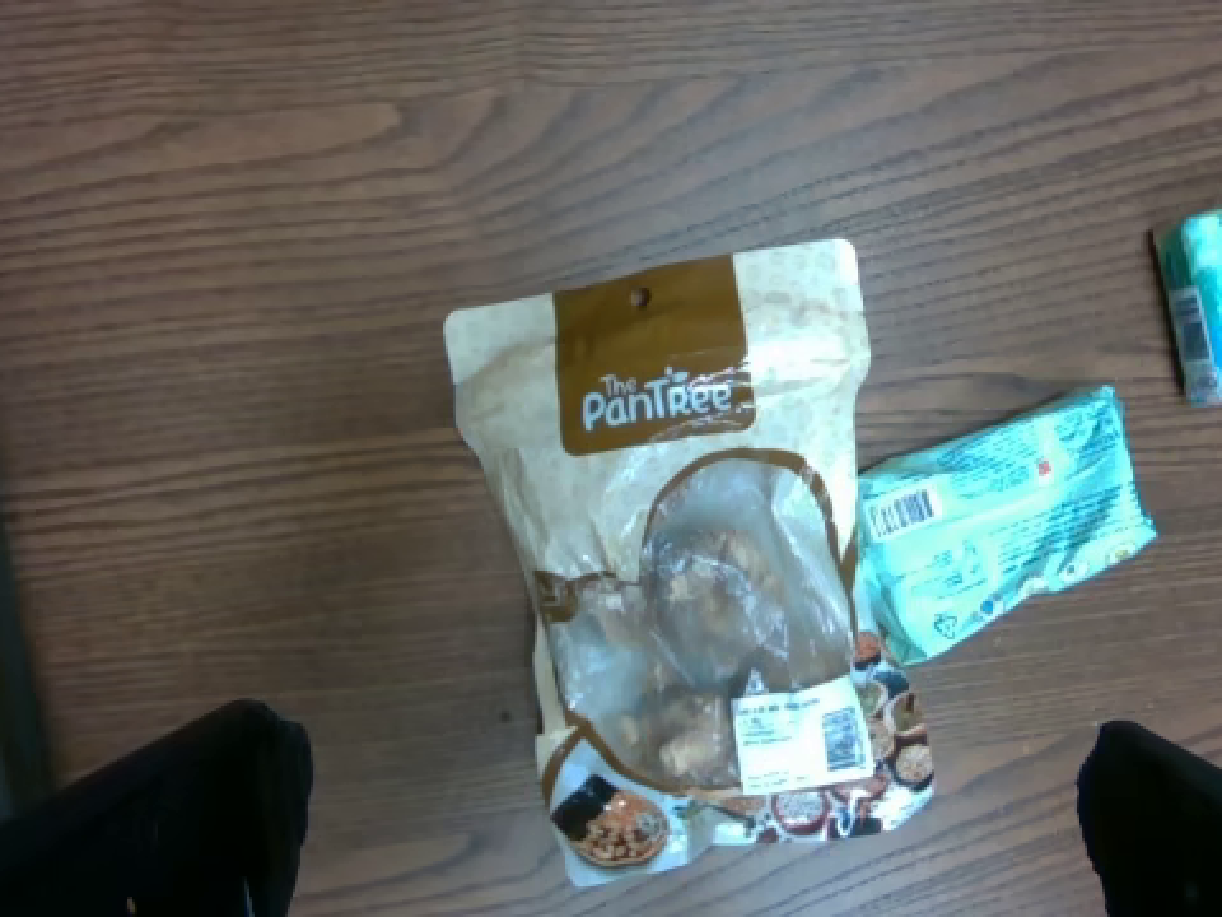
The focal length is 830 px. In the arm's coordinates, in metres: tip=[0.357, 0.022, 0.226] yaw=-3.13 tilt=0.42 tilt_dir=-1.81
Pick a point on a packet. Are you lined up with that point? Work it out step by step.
Packet: pixel (655, 385)
Where the gripper would land: (625, 527)
Offset right in the picture ~ 0.010 m
Offset up in the picture ~ 0.050 m
Picture right, in the arm's axes = (cos(yaw), sin(yaw)) = (cos(-3.13), sin(-3.13)) = (-1.000, -0.012)
Picture up, in the arm's axes = (-sin(yaw), cos(yaw)) = (0.012, -1.000)
Move = offset right * picture right + offset up * picture up = 0.010 * (-1.000, -0.012) + 0.050 * (0.012, -1.000) = (-0.009, -0.050) m
New position = tip + move = (0.357, 0.022) + (-0.009, -0.050) = (0.348, -0.028) m
Length of the move = sqrt((-0.009)**2 + (-0.050)**2) = 0.051 m
Lined up (within 0.02 m)? 0.051 >= 0.02, so no
